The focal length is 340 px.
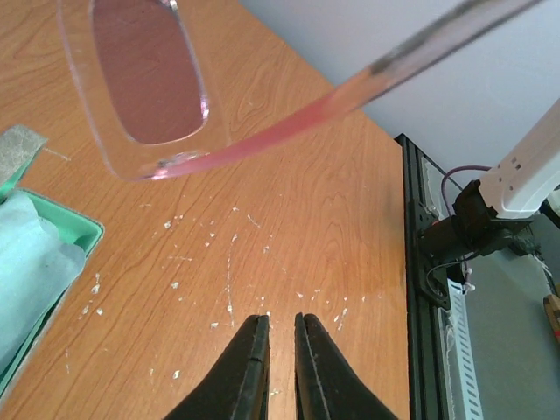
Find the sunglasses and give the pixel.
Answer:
(150, 73)

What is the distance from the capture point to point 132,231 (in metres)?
0.283

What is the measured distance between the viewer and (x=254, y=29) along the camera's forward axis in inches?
23.45

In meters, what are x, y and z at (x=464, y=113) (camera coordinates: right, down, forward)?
(0.393, -0.205, 0.713)

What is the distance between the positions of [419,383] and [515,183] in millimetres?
256

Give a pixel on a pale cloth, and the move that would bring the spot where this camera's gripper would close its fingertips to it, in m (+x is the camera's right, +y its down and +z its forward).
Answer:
(26, 254), offset (-0.165, -0.007, 0.127)

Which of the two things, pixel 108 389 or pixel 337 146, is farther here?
pixel 337 146

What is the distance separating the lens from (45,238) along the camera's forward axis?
0.233 meters

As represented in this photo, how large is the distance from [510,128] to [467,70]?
0.167 meters

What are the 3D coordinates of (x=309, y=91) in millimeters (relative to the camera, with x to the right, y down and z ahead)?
(57, -210, 601)

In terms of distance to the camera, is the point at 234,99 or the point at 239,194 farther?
the point at 234,99

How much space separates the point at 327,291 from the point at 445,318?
0.228 m

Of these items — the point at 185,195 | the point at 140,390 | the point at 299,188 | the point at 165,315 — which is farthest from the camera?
the point at 299,188

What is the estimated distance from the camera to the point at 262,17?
65.9 cm

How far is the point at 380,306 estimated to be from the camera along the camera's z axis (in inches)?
16.71

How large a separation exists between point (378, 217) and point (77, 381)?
43.4 centimetres

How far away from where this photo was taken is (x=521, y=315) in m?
0.661

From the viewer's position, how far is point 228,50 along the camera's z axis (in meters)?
0.512

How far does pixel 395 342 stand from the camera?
40.8 cm
